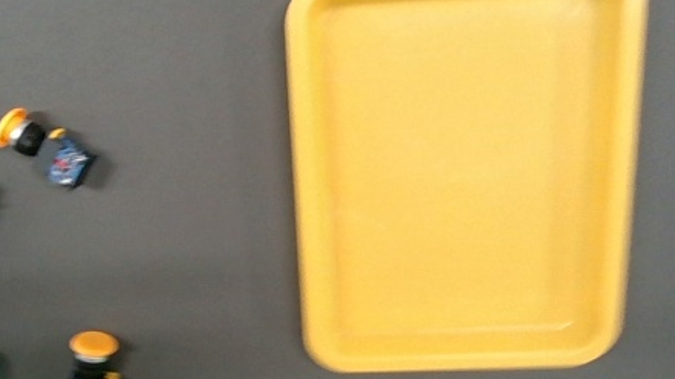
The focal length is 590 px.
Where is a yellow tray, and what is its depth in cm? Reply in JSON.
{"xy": [463, 92], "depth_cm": 48.2}
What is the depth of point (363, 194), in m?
0.511
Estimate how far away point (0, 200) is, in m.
0.549
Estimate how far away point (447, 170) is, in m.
0.499
